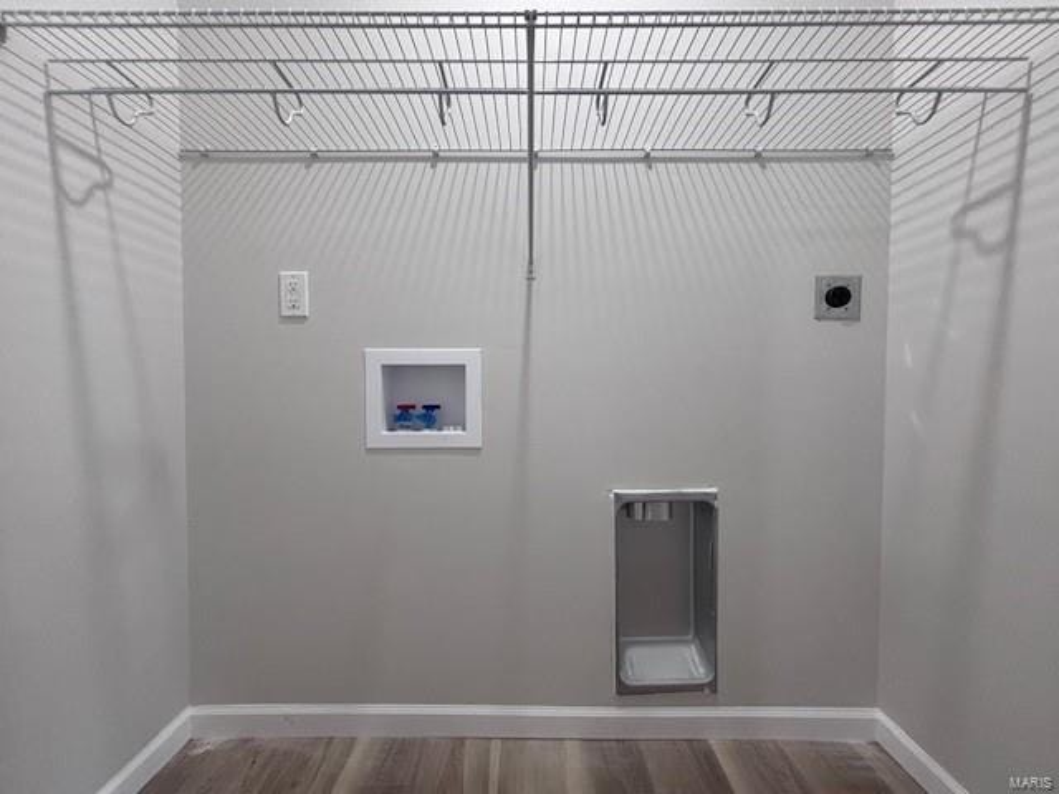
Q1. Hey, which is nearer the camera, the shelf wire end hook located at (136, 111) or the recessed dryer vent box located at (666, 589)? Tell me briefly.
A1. It's the shelf wire end hook.

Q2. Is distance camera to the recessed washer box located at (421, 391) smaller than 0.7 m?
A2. No

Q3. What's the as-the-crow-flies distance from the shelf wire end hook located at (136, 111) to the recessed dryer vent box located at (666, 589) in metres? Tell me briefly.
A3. Roughly 1.66 m.

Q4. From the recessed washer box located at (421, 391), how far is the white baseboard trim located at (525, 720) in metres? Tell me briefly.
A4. Best guess: 0.85 m.

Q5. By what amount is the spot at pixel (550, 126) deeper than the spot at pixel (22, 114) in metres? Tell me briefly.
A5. Roughly 0.38 m farther from the camera.

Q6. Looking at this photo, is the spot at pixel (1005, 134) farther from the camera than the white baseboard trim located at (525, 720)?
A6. No

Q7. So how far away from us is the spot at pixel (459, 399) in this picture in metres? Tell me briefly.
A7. I'd estimate 1.71 m.

